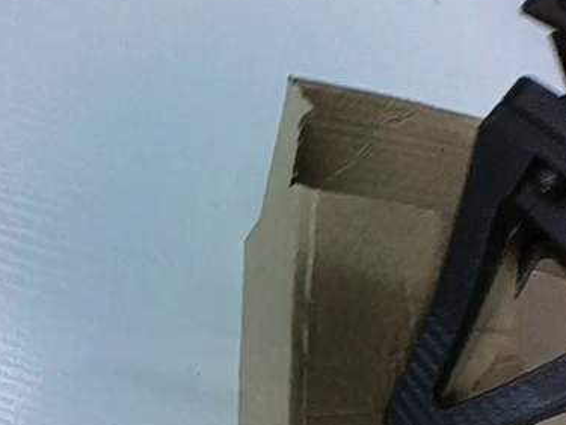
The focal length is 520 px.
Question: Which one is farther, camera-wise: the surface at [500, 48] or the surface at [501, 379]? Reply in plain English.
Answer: The farther one is the surface at [500, 48].

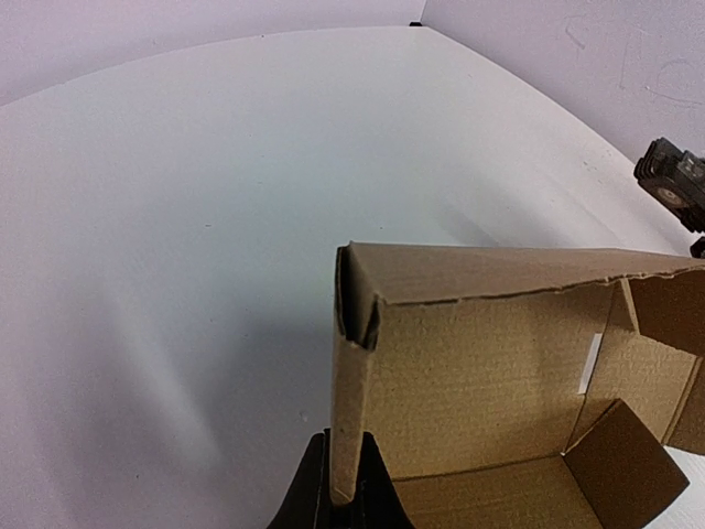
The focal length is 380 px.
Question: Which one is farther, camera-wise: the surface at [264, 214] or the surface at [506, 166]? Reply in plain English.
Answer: The farther one is the surface at [506, 166].

